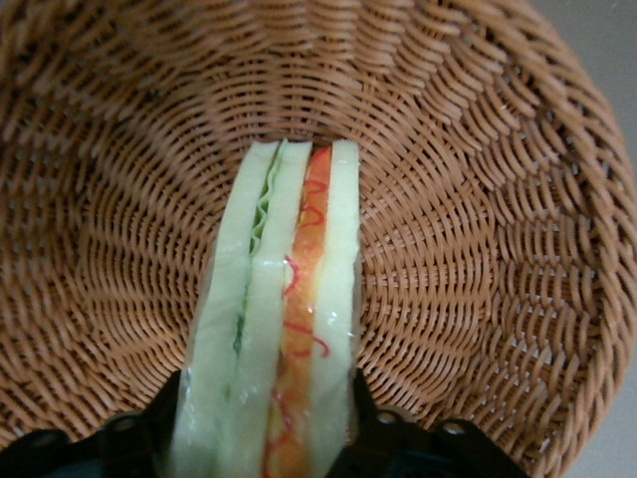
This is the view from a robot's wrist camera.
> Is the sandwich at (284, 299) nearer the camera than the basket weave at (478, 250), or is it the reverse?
the sandwich
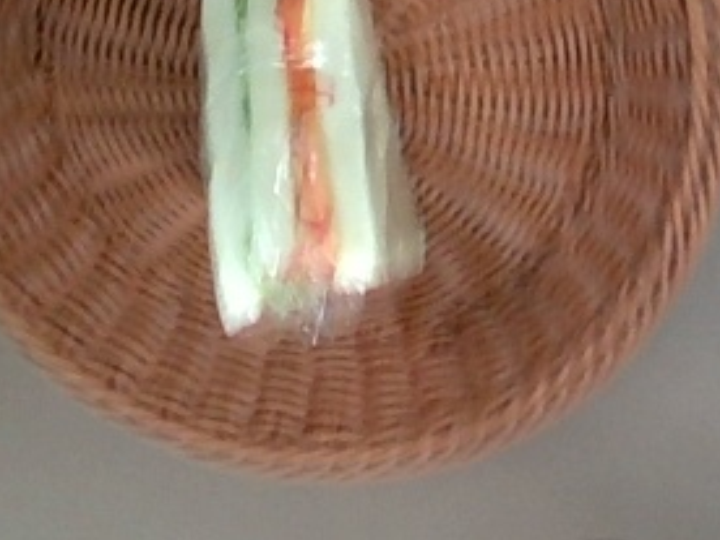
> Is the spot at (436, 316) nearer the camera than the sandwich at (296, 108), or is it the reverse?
the sandwich at (296, 108)
